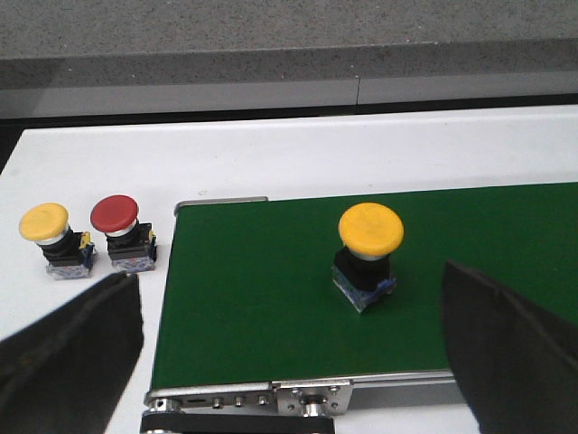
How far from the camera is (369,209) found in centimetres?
27.9

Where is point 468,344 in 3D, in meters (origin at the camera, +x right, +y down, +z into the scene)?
(0.037, 0.030, 0.092)

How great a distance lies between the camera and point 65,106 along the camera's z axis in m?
0.54

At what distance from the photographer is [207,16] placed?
0.52 m

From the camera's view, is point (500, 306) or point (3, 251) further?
point (3, 251)

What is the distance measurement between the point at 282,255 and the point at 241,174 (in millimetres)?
171

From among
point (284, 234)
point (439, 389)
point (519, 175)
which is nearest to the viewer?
point (439, 389)

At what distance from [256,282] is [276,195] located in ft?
0.51

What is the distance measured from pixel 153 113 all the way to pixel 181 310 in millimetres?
313

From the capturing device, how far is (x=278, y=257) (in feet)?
1.12

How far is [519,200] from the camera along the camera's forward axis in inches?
14.44

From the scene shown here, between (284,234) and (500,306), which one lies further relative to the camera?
(284,234)

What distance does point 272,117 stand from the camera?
0.56 meters

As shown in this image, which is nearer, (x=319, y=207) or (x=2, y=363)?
(x=2, y=363)

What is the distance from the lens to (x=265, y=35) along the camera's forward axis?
490 mm

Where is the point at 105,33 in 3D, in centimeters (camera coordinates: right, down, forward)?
(-20.8, -18.5, 50.3)

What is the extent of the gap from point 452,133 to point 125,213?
1.209 ft

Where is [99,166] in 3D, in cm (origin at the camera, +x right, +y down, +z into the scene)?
(-21.6, -3.4, 50.5)

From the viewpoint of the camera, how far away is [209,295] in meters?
0.32

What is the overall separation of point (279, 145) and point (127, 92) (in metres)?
0.19

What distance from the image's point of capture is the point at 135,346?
0.10 meters

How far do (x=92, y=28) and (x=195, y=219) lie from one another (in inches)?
11.55

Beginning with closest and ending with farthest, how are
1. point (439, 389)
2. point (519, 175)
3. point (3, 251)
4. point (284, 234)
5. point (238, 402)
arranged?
point (238, 402), point (439, 389), point (284, 234), point (3, 251), point (519, 175)
